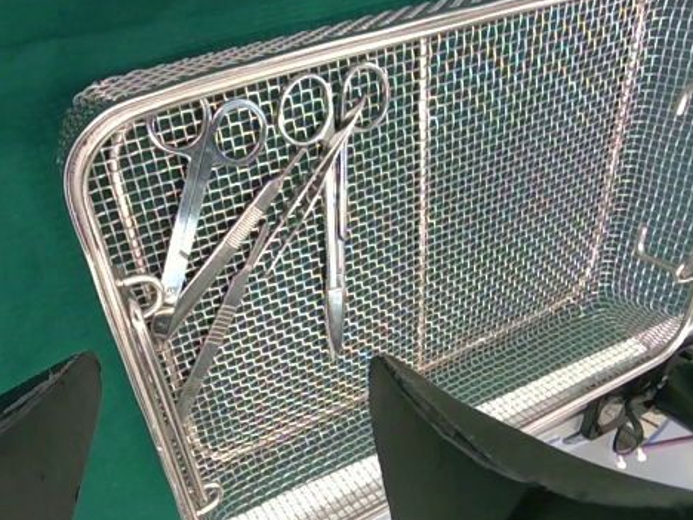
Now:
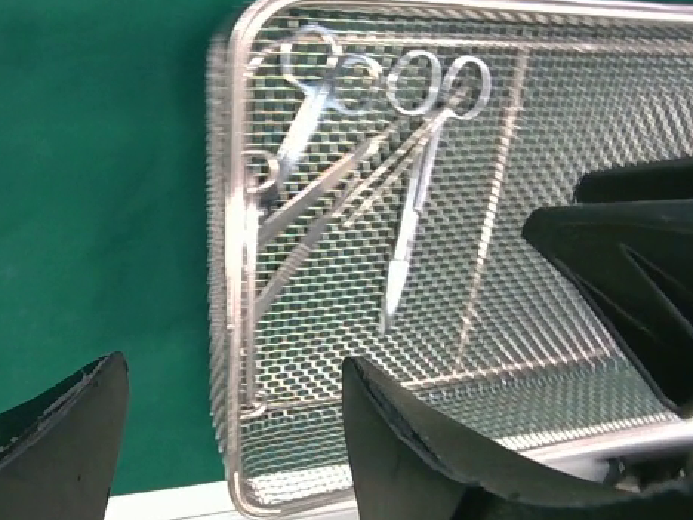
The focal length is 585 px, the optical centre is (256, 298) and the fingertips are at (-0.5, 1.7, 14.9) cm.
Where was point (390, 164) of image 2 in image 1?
[300, 197]
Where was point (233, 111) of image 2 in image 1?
[97, 241]
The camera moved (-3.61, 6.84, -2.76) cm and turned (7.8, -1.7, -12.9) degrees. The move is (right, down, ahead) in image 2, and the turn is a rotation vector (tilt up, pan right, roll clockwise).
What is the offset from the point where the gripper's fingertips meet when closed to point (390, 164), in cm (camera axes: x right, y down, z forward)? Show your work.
Same point in image 1: (300, 197)
Lens distortion: small
Without the rotation = (300, 197) rotated by (-7.8, 1.7, 12.9) degrees = (329, 291)
Shift in y = 291 - 164 = 127 px
Pixels from centre = 291 - 298 = -7 px
Depth = (focal length * move down - pixels from centre * move ahead) / shift = (585 * 6.84 - (-7) * (-2.76)) / 127 = (4001.4 - 19.32) / 127 = 3982.08 / 127 = 31.4 cm
Right of the camera = (x - centre x) * depth / focal length = (390 - 256) * 31.4 / 585 = 7.2 cm
Down from the camera = (y - centre y) * depth / focal length = (164 - 298) * 31.4 / 585 = -7.2 cm
From the fingertips = (right, down, depth) - fingertips = (7.2, -7.2, 31.4) - (-0.5, 1.7, 14.9) = (7.7, -8.9, 16.5) cm
Would closing now pinch that exact spot? no
